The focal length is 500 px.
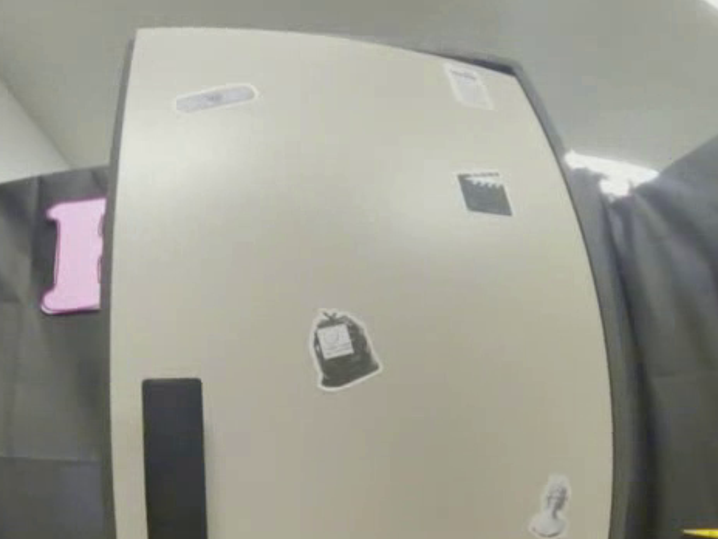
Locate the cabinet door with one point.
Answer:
[367,434]

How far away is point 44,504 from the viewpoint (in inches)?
14.21

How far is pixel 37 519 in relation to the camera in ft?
1.148

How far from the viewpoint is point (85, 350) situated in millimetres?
457

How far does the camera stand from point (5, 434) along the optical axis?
0.388 metres

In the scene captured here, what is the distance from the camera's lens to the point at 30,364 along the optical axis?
0.434 m

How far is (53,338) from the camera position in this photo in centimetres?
45.4
